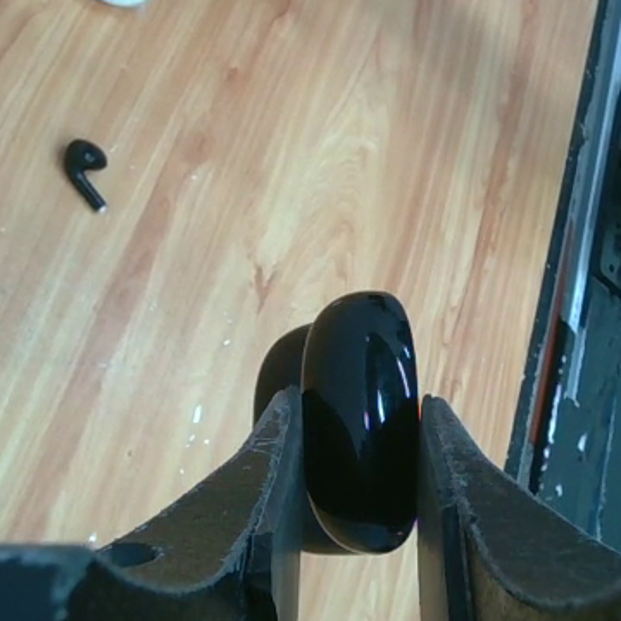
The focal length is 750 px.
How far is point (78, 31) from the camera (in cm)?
34.0
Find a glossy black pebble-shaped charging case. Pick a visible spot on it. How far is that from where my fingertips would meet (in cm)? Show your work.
Where the fingertips would meet: pixel (365, 410), depth ≈ 14.9 cm
Glossy black pebble-shaped charging case: pixel (359, 454), depth ≈ 13.4 cm
Ahead = object depth − fingertip depth = 13.4 − 14.9 = -1.5 cm
Right of the fingertips ≈ -0.1 cm
Down from the fingertips ≈ 0.6 cm
Total distance = √(ahead² + right² + down²) = √((-1.5)² + (-0.1)² + 0.6²) = 1.6 cm
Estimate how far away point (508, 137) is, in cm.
53.3
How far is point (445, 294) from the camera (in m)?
0.470
